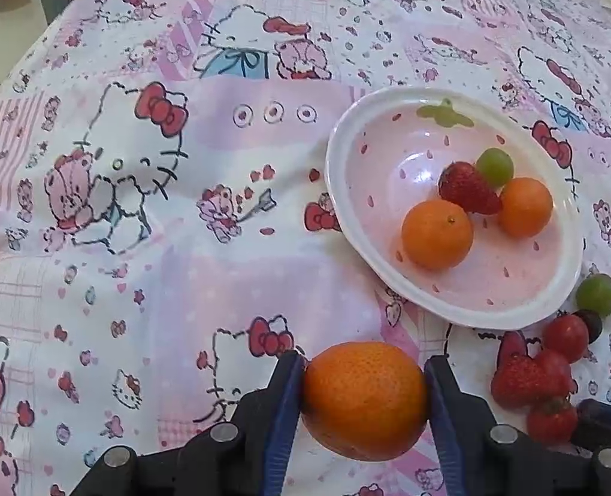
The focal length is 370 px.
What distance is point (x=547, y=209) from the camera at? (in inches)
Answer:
8.5 inches
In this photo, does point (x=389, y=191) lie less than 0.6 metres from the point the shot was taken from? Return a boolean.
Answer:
true
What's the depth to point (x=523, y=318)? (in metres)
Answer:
0.189 metres
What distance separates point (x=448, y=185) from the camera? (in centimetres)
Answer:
22.9 centimetres
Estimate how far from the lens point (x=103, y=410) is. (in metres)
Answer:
0.153 metres
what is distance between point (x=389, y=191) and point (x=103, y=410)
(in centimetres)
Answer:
22.3 centimetres
